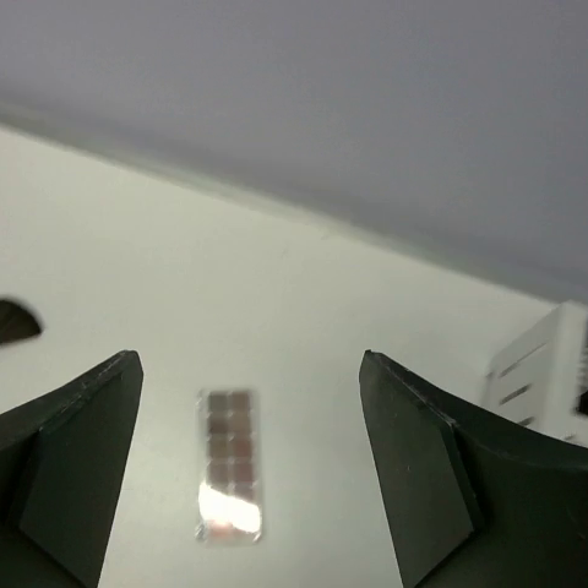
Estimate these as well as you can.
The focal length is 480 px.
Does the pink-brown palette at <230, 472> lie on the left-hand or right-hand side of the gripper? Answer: Left.
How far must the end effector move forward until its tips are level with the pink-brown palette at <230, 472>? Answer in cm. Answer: About 7.5cm.
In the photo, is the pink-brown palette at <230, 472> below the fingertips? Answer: Yes.
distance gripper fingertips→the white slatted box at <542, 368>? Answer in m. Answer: About 0.289m.
